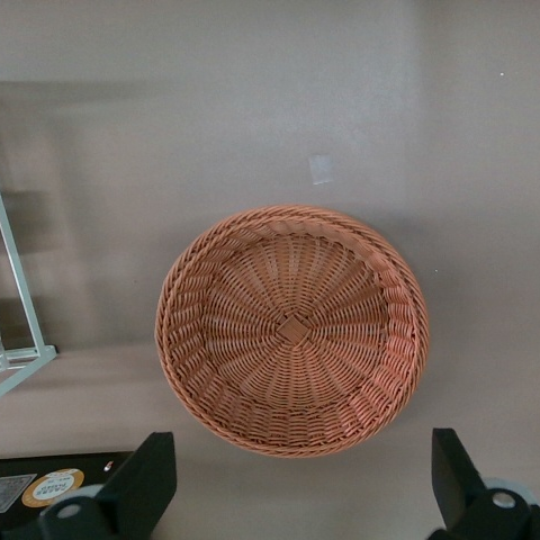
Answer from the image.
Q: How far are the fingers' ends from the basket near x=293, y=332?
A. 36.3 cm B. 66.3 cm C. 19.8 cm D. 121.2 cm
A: A
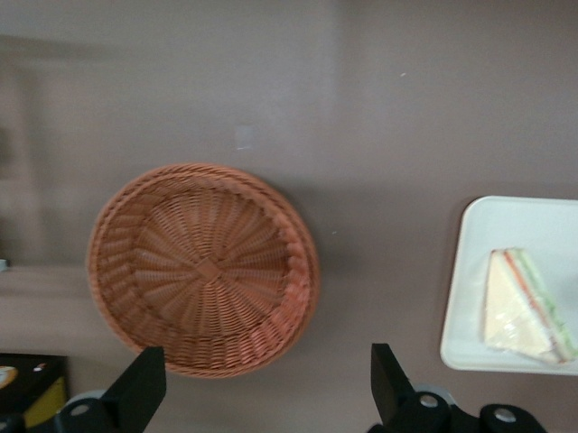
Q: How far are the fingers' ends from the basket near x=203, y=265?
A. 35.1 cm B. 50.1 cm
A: A
